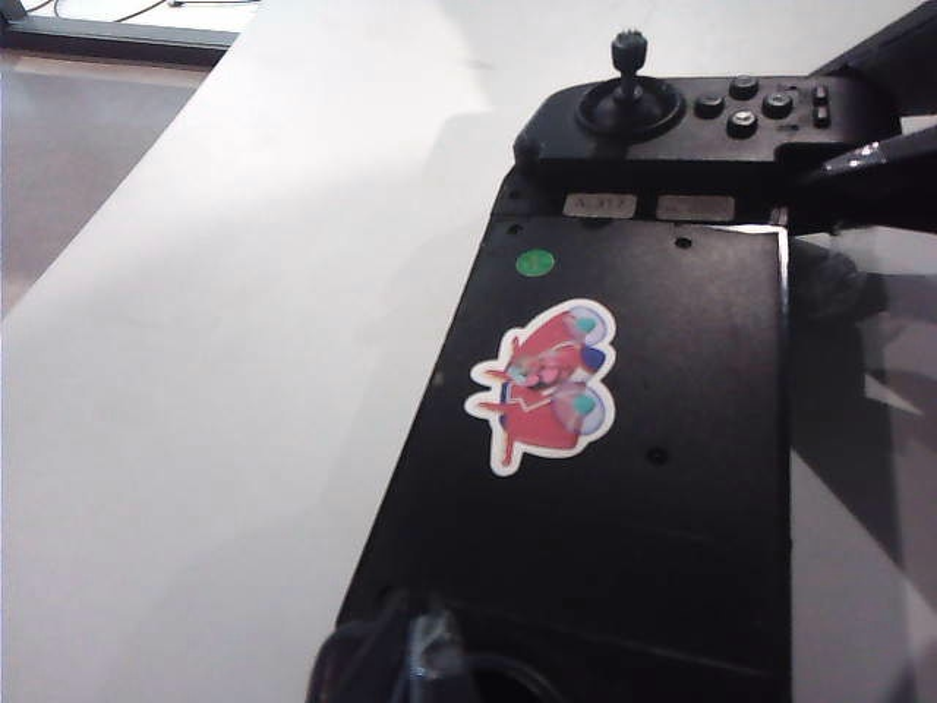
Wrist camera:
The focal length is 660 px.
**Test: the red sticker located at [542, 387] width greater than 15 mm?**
Yes

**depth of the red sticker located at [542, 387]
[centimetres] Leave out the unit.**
15.2

